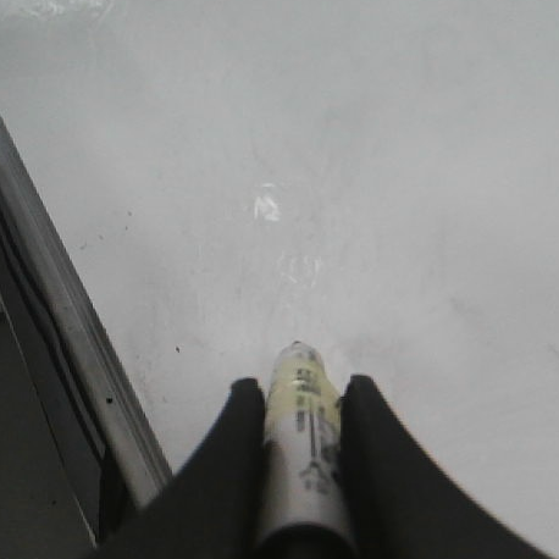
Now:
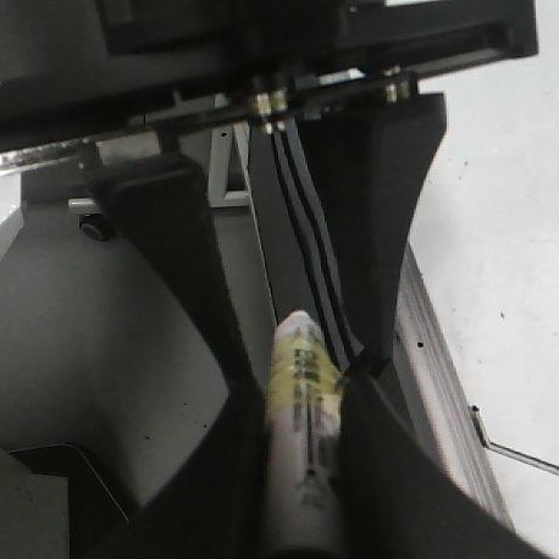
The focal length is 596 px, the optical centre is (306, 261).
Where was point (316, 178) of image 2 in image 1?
moved
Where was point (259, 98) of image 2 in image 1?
moved
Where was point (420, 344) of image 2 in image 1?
[109, 400]
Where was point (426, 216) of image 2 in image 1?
[102, 273]
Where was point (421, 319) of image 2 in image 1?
[109, 374]
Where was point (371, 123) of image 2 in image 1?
moved
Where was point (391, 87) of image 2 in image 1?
out of view
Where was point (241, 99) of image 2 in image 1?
moved
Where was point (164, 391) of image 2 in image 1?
out of view
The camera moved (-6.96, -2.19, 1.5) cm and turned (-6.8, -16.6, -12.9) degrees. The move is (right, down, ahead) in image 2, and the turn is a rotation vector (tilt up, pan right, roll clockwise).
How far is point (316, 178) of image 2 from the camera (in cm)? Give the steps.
Same point in image 1: it moved, so can't triangulate
Depth by eye ≈ 19.0 cm
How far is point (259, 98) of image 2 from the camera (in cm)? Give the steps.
Same point in image 1: it moved, so can't triangulate
Depth by eye ≈ 13.0 cm
